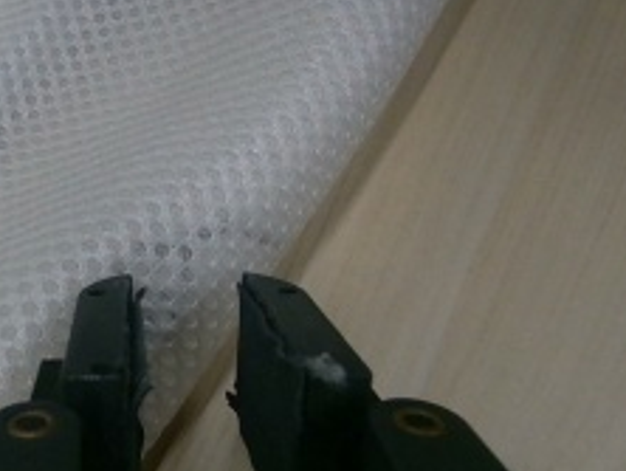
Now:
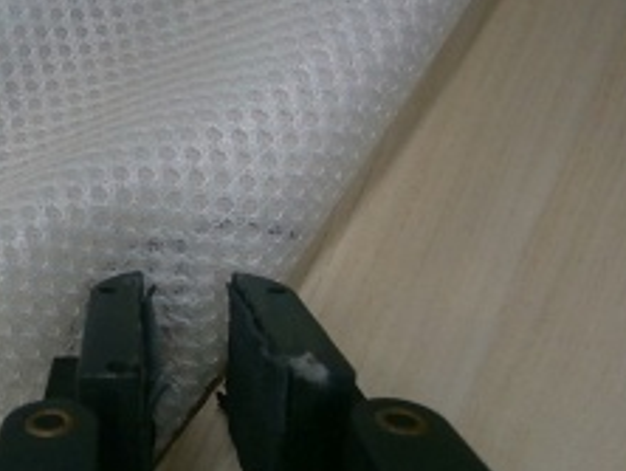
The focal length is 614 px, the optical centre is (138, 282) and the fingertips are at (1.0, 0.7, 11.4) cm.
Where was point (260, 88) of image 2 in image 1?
[246, 117]
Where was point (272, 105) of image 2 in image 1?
[257, 131]
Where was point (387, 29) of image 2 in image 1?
[351, 69]
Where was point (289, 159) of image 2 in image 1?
[275, 175]
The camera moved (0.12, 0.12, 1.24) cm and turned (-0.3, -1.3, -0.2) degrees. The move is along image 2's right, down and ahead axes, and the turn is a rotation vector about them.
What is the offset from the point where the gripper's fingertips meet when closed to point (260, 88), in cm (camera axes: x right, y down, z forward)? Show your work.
In image 1: (246, 117)
Lens distortion: small
Corrected for the turn = (246, 117) rotated by (0.3, 1.3, 0.2) degrees = (261, 113)
Shift in y = 113 - 88 = 25 px
Pixels from centre = 113 - 282 = -169 px
Depth = (focal length * move down - pixels from centre * move ahead) / shift = (614 * 0.12 - (-169) * 1.24) / 25 = (73.68 - (-209.56)) / 25 = 283.24 / 25 = 11.3 cm
Right of the camera = (x - centre x) * depth / focal length = (260 - 138) * 11.3 / 614 = 2.2 cm
Down from the camera = (y - centre y) * depth / focal length = (88 - 282) * 11.3 / 614 = -3.6 cm
From the fingertips = (right, down, depth) - fingertips = (2.2, -3.6, 11.3) - (1.0, 0.7, 11.4) = (1.2, -4.3, -0.1) cm
Would the fingertips close on that exact spot? no
